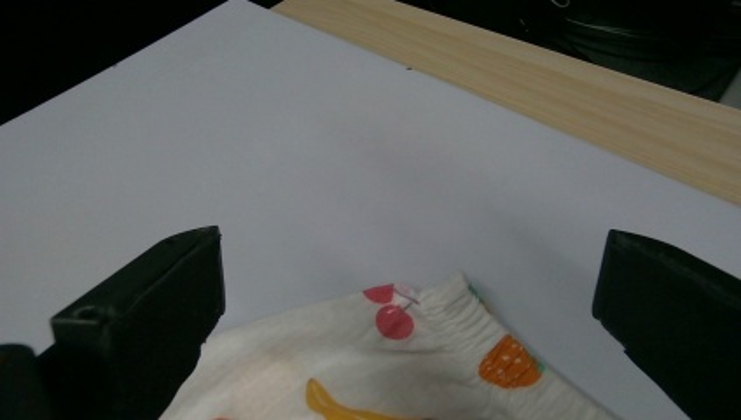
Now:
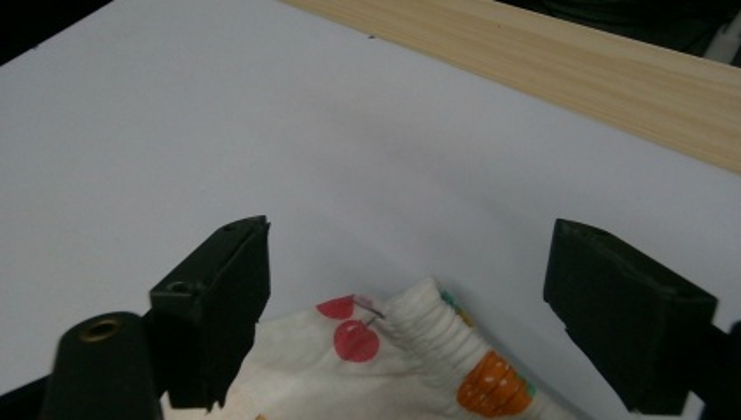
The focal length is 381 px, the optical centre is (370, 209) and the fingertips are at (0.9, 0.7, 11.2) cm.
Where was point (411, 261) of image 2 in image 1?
[429, 263]
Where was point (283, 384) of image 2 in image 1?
[331, 355]
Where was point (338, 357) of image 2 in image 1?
[379, 335]
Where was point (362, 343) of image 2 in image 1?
[399, 324]
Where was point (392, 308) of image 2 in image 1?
[426, 296]
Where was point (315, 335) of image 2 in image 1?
[360, 315]
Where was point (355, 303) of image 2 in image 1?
[395, 291]
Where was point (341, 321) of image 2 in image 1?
[382, 305]
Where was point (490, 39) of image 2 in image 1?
[513, 74]
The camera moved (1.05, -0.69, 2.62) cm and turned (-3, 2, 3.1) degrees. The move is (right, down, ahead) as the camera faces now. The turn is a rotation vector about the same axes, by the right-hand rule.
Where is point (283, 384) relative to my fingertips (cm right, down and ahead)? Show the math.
Match in image 1: (331, 355)
Lens distortion: small
With the camera's turn undone = (331, 355) rotated by (3, -2, -3.1) degrees = (326, 335)
Disparity in y = 335 - 384 = -49 px
Pixels from centre = 335 - 209 = 126 px
Depth = (focal length · move down - pixels from centre · move ahead) / disparity = (381 · (-0.69) - 126 · 2.62) / (-49) = (-262.89 - 330.12) / (-49) = -593.01 / (-49) = 12.1 cm
Right of the camera = (x - centre x) · depth / focal length = (283 - 370) · 12.1 / 381 = -2.8 cm
Down from the camera = (y - centre y) · depth / focal length = (384 - 209) · 12.1 / 381 = 5.6 cm
Offset = (right, down, depth) - fingertips = (-2.8, 5.6, 12.1) - (0.9, 0.7, 11.2) = (-3.7, 4.9, 0.9) cm
Between the fingers? no
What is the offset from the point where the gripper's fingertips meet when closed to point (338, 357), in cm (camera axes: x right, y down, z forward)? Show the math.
Match in image 1: (379, 335)
Lens distortion: small
With the camera's turn undone = (379, 335) rotated by (3, -2, -3.1) degrees = (372, 313)
Disparity in y = 313 - 357 = -44 px
Pixels from centre = 313 - 209 = 104 px
Depth = (focal length · move down - pixels from centre · move ahead) / disparity = (381 · (-0.69) - 104 · 2.62) / (-44) = (-262.89 - 272.48) / (-44) = -535.37 / (-44) = 12.2 cm
Right of the camera = (x - centre x) · depth / focal length = (338 - 370) · 12.2 / 381 = -1.0 cm
Down from the camera = (y - centre y) · depth / focal length = (357 - 209) · 12.2 / 381 = 4.7 cm
Offset = (right, down, depth) - fingertips = (-1.0, 4.7, 12.2) - (0.9, 0.7, 11.2) = (-1.9, 4.0, 1.0) cm
Between the fingers? no
